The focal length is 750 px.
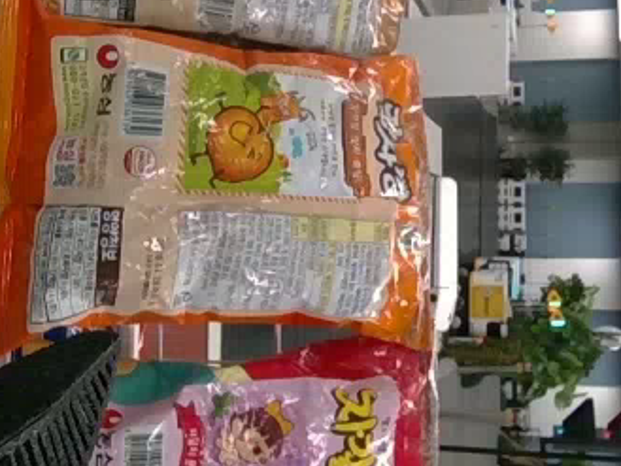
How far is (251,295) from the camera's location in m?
0.388

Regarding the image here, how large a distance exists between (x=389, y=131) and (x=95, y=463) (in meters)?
0.223

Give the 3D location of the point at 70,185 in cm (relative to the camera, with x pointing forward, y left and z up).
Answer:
(36.1, 11.0, 2.3)

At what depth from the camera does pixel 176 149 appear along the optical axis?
371 millimetres

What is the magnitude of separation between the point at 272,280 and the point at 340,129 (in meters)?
0.089

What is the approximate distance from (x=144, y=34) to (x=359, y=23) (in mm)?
117

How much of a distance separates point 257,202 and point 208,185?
26 millimetres

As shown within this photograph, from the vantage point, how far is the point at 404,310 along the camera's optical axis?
420mm

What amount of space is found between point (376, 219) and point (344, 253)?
0.026 m

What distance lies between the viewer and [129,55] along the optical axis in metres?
0.364

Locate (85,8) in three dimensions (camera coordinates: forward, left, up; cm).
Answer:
(38.6, 11.4, 11.5)

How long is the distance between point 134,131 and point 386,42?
5.95 inches

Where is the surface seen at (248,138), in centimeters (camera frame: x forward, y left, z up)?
(38.4, 3.1, 4.9)

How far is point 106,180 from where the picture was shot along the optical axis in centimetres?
36.3

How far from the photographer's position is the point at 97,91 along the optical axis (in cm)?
36.3

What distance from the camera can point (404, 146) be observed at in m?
0.421

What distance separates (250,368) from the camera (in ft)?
1.326

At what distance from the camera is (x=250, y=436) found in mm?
396
